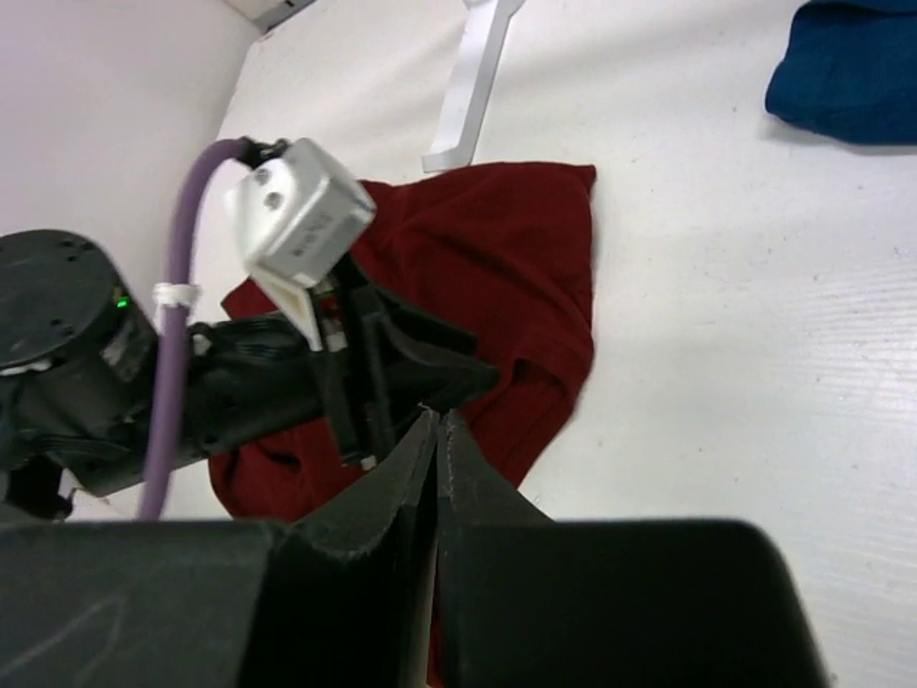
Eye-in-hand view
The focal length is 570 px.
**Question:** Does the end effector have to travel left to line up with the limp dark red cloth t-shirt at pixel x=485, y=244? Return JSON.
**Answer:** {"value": false}

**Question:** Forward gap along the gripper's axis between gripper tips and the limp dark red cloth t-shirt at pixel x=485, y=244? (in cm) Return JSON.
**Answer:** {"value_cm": 20.3}

